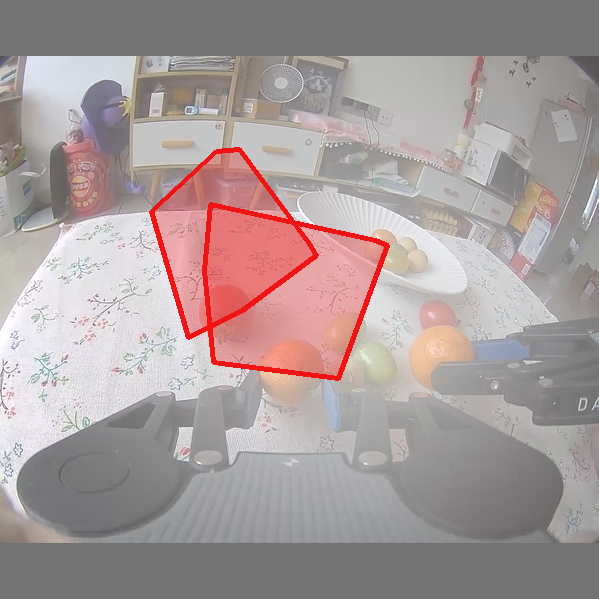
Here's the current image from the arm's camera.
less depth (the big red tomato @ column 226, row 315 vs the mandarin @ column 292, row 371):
the mandarin
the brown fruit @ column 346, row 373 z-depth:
165 mm
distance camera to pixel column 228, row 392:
106 mm
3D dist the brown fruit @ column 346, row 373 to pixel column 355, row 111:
1421 mm
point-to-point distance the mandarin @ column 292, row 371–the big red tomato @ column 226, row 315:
65 mm
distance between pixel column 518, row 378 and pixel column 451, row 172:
1514 mm
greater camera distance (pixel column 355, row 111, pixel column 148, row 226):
pixel column 355, row 111
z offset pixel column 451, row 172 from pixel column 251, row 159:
197 mm
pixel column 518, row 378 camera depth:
93 mm
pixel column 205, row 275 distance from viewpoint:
235 mm
